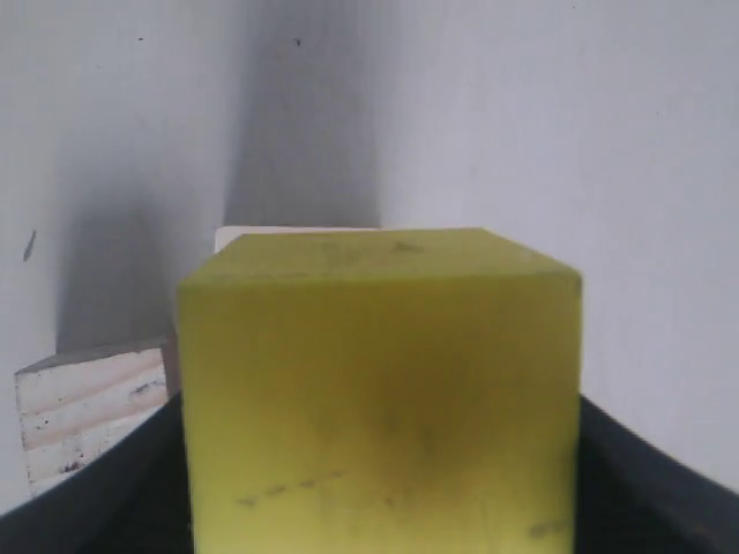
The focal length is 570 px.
Tell me the distance between pixel (109, 159) and pixel (252, 357). Give it in centimetres. Leave out the unit.
Answer: 21.2
What distance separates pixel (390, 301) from pixel (246, 136), in centimetres? Leave out the unit.
Answer: 21.0
Give the depth of pixel (390, 301) relative to the camera. Give it in centimetres. Leave out the unit.
Answer: 7.8
Identify whichever of pixel (239, 301) and pixel (109, 159) lies farther from the camera.
Answer: pixel (109, 159)
Between pixel (693, 522) and pixel (142, 244), which is further from where the shot was taken?
Answer: pixel (142, 244)
Please tell me the depth of pixel (252, 357) as seen from the camera. Give it in centimetres. Leave out the unit.
Answer: 7.7
please estimate depth for pixel (246, 136)
Give it in centimetres. Leave out the unit.
Answer: 26.9
Determine the distance from pixel (142, 244) to pixel (693, 522). Give it in centimetres. Leave out the unit.
Answer: 24.1
